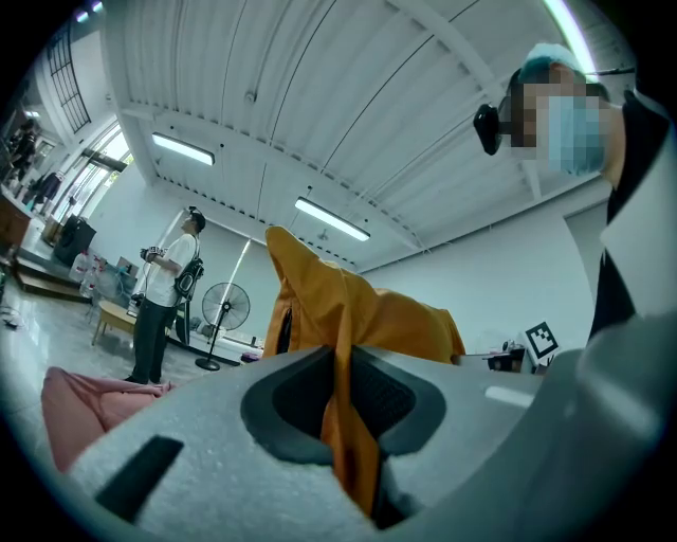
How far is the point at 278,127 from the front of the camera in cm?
141.1

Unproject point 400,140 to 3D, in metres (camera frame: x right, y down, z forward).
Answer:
(0.646, -1.307, 1.331)

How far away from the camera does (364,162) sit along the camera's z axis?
167.9 cm

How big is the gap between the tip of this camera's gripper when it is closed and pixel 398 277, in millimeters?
3299

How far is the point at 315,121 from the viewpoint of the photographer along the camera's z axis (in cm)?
131.4

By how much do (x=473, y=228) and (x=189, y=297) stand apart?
3.634 m

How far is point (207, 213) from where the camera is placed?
2.843 metres

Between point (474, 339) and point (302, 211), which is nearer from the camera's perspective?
point (474, 339)

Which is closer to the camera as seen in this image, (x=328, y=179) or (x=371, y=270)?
(x=328, y=179)

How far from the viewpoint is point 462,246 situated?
7.063 feet

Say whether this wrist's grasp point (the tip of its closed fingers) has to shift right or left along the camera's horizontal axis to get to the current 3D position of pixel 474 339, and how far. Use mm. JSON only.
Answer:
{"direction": "right", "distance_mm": 1702}

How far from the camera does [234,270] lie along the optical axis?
10.050ft

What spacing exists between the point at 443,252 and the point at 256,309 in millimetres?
3783

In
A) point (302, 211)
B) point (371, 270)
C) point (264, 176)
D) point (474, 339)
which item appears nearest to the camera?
point (474, 339)

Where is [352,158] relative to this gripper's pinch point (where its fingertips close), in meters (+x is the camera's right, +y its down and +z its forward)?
(0.169, -1.328, 1.549)

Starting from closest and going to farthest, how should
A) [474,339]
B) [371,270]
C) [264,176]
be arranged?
[474,339]
[264,176]
[371,270]

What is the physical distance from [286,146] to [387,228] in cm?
179.9

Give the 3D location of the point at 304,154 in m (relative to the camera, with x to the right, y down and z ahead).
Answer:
(-0.412, -1.391, 1.708)

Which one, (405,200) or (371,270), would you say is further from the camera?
(371,270)

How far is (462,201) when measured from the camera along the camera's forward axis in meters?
1.751

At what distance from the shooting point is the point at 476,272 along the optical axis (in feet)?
6.019

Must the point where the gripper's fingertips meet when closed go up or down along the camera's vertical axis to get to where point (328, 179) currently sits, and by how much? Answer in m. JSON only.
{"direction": "up", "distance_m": 1.213}

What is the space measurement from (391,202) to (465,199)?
40.55 inches

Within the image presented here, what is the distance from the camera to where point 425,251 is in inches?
109.23

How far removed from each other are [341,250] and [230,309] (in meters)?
2.624

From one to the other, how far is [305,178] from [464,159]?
1.892 meters

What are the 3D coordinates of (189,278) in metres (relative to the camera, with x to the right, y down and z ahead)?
(-1.399, 0.114, 1.195)
